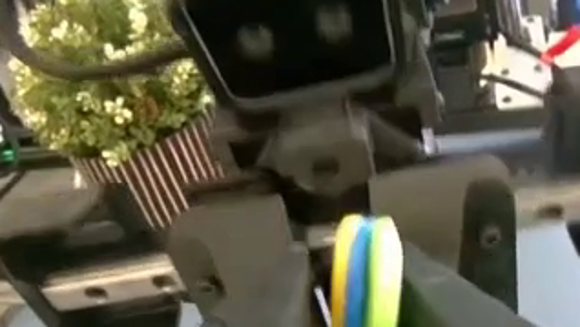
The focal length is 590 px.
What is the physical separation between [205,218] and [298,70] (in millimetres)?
38

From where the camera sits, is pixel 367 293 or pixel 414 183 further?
pixel 414 183

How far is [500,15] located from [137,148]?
319 millimetres

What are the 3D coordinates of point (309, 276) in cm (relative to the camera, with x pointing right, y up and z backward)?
(0.3, -1.7, -9.1)

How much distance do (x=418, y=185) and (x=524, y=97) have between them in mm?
440

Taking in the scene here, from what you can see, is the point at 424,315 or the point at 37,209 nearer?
the point at 424,315

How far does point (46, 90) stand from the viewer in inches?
16.54

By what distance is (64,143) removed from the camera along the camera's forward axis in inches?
16.94

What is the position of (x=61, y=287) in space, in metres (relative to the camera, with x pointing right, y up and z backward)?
(-0.059, -0.032, -0.156)

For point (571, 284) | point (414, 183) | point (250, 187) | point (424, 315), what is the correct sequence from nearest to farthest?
point (424, 315) < point (414, 183) < point (250, 187) < point (571, 284)

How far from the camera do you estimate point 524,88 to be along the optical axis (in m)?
0.516

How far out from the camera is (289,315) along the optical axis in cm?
7.6

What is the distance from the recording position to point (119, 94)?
1.350 feet

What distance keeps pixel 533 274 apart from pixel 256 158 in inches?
11.73

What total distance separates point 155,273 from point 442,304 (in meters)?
0.091

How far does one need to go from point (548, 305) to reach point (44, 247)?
311 mm

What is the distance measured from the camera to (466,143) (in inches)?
20.03

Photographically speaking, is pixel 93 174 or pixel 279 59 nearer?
pixel 279 59

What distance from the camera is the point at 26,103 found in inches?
17.12

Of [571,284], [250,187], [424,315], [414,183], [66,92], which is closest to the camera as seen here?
[424,315]

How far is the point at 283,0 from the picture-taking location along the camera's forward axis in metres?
0.120

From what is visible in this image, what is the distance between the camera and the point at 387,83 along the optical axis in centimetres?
13.9

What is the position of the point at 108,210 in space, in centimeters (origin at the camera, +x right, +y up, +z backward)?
(-4.6, -1.2, -15.3)
